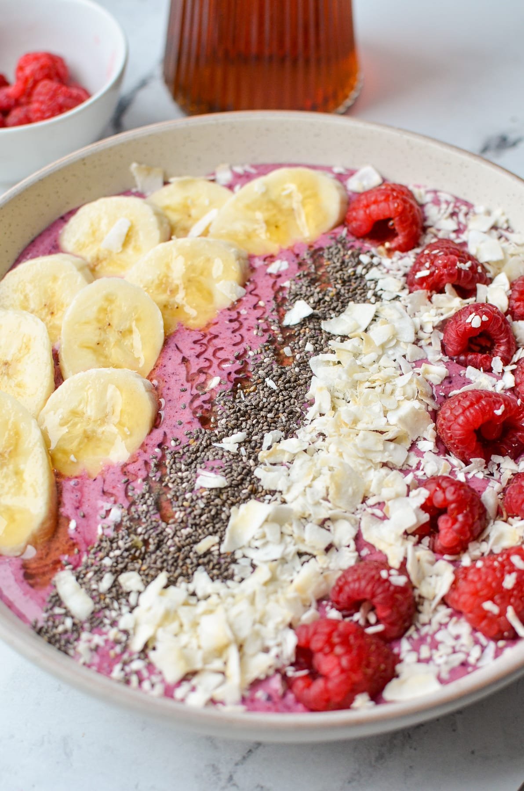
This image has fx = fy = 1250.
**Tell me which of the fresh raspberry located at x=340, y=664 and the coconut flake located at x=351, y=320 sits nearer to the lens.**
the fresh raspberry

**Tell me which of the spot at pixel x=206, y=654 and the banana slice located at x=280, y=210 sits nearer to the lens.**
the spot at pixel x=206, y=654

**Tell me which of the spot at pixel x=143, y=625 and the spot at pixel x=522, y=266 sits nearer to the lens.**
the spot at pixel x=143, y=625

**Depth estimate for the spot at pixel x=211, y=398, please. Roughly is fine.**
0.31 m

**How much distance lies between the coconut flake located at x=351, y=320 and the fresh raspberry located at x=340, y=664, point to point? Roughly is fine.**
0.10 m

